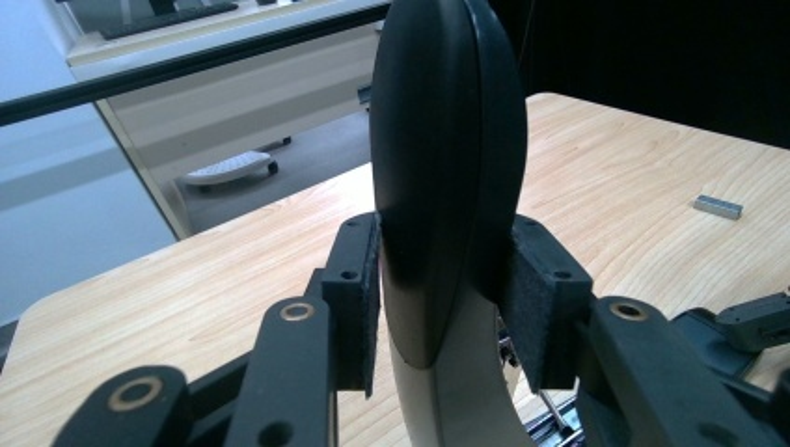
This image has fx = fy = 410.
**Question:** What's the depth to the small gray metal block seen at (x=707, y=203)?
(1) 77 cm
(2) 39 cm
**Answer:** 2

